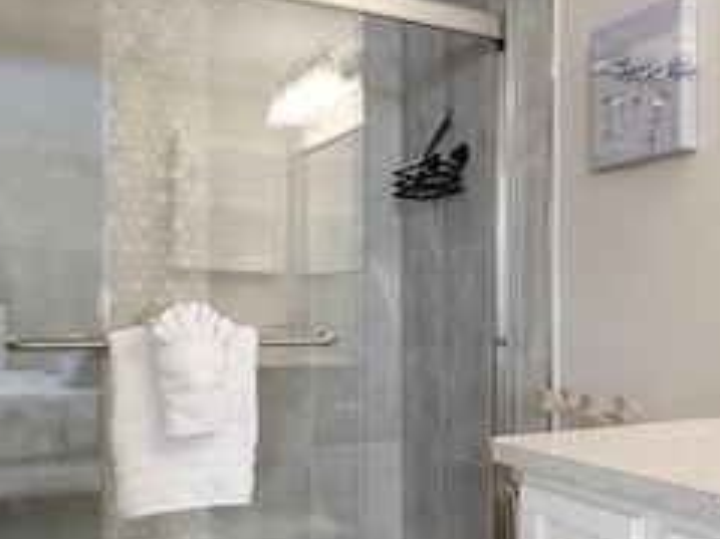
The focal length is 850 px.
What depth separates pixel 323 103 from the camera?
2.63 meters

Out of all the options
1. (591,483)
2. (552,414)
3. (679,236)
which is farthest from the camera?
(552,414)

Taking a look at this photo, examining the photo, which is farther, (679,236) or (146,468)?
(146,468)

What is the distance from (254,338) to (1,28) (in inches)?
38.8

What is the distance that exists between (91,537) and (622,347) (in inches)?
57.8

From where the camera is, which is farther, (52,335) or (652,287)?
(52,335)

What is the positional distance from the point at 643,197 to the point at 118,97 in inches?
54.7

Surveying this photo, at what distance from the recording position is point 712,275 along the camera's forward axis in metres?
1.58

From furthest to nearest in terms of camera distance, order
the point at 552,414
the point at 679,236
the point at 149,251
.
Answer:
the point at 149,251 > the point at 552,414 > the point at 679,236

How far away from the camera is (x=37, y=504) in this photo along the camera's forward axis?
2397mm

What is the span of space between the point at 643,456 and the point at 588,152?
112 cm

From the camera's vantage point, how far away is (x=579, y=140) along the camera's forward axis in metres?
2.02

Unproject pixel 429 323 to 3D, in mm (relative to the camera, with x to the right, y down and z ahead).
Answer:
(230, 170, 2646)

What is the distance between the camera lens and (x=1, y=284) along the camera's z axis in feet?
7.74

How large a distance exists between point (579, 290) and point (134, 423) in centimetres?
108

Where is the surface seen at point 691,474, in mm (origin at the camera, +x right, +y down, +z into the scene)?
(363, 225, 866)

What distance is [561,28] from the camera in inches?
83.0

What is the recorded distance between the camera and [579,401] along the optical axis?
6.17 feet

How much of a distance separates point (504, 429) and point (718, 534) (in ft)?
4.87

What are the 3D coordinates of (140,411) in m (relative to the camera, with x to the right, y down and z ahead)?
(-0.48, 0.34, 2.14)

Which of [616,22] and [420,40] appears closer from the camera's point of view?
[616,22]

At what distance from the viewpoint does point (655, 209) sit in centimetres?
175

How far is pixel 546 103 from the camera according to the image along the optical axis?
2.15m
